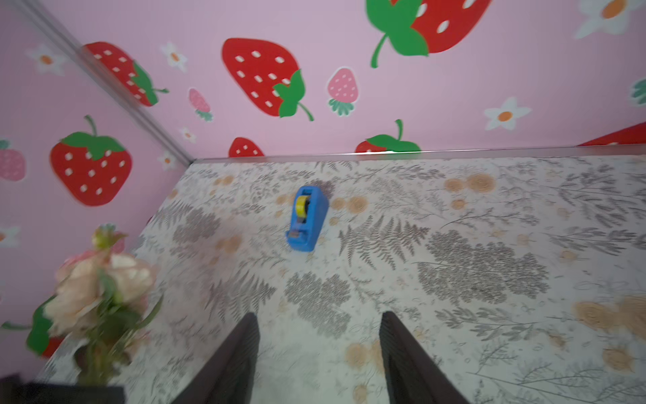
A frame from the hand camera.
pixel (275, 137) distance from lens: 62.0 centimeters.
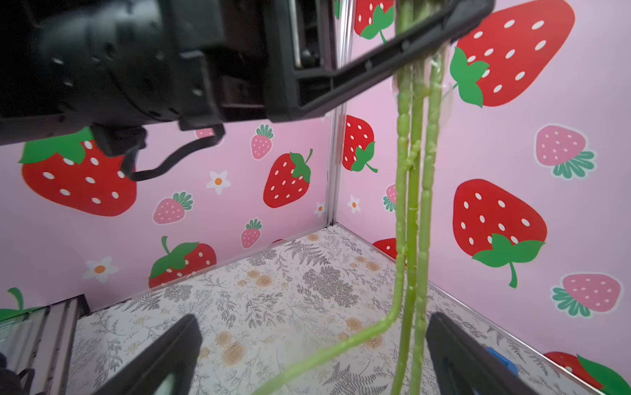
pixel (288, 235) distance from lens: 84.9 centimeters.
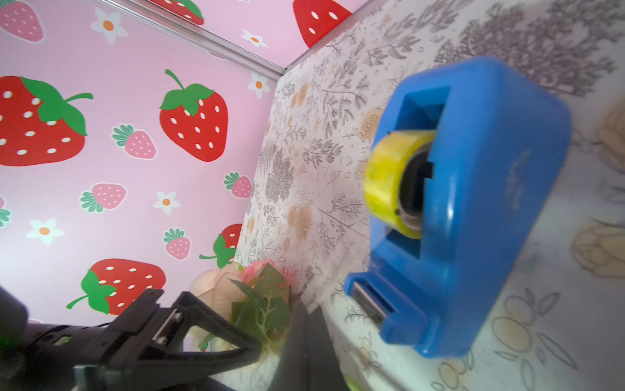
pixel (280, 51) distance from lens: 51.4 centimeters.
